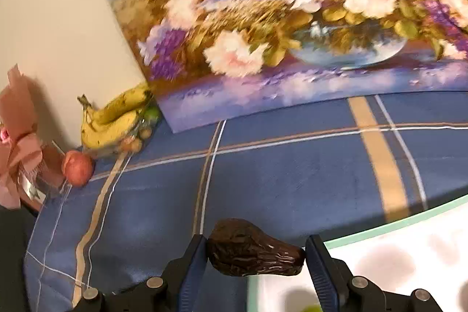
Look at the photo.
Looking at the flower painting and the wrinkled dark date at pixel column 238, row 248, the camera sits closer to the wrinkled dark date.
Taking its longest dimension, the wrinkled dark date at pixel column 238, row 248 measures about 4.8 cm.
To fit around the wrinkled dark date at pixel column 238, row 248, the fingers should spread 2.5 cm.
